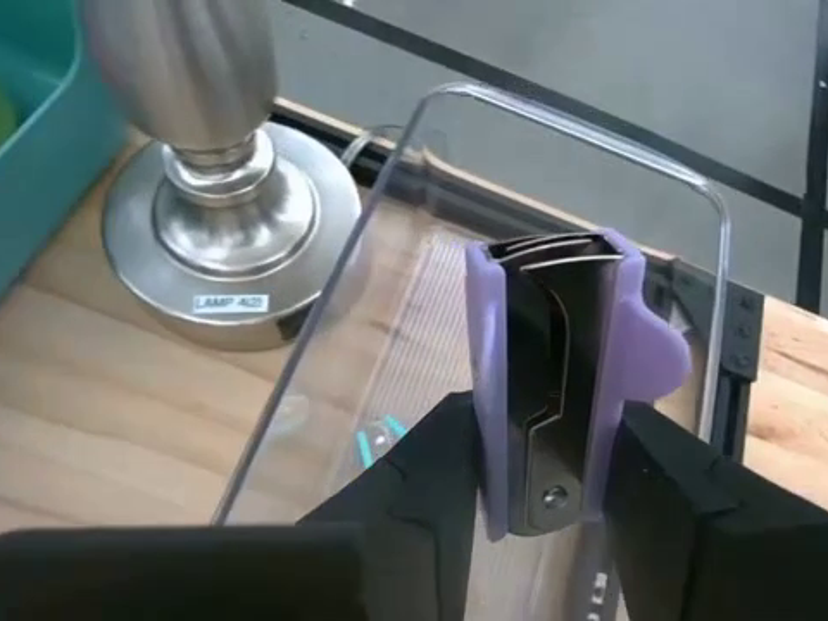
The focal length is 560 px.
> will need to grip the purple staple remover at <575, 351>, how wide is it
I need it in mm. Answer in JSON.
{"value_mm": 34}
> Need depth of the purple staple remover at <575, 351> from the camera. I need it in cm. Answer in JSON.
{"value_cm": 8.0}
